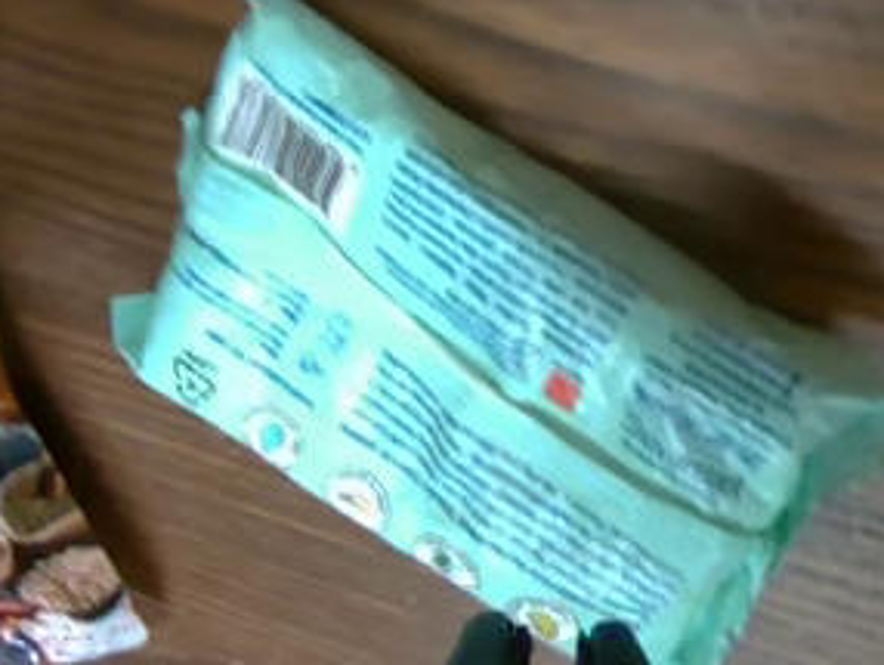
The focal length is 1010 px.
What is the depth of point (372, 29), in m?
0.17
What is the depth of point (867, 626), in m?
0.18
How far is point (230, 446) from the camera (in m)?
0.21
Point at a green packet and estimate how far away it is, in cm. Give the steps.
Position in the image: (462, 351)
Edge pixels: (179, 163), (780, 549)
Apparent size = √((780 - 179)² + (549 - 163)²) = 714 px
True size ≈ 11.8 cm
Depth = focal length × true size / apparent size = 1010 × 11.8 / 714 = 16.7 cm
